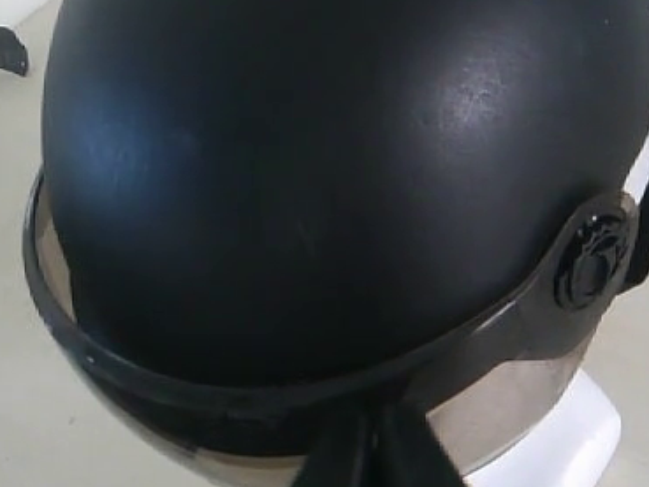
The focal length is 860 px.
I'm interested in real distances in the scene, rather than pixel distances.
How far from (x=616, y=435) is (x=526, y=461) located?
66 millimetres

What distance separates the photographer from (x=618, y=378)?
553mm

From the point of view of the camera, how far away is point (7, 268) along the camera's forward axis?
80.6cm

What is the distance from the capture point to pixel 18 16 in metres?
1.176

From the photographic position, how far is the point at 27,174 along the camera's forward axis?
2.976 ft

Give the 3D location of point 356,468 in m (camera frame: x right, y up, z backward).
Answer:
(0.004, -0.025, -0.097)

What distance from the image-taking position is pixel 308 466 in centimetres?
9.8

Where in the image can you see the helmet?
[345,99]

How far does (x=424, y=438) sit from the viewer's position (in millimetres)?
104

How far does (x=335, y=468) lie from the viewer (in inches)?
3.80

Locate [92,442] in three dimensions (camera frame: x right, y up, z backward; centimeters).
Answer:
(-16.6, -14.3, -63.8)

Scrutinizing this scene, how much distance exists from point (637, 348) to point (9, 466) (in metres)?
0.448

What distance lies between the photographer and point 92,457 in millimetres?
629
